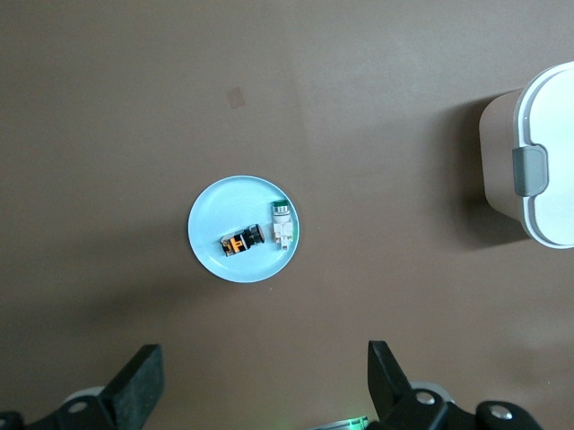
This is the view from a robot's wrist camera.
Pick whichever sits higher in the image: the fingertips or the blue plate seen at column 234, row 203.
In the image, the blue plate seen at column 234, row 203 appears higher than the fingertips.
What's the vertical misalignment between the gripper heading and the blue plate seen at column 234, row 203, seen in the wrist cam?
Moving 5.0 centimeters up aligns it.
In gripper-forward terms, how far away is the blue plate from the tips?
42.7 centimeters in the pointing direction.
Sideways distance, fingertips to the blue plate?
I'd say 8.4 centimeters left.
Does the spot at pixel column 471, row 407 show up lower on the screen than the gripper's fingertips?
Yes.
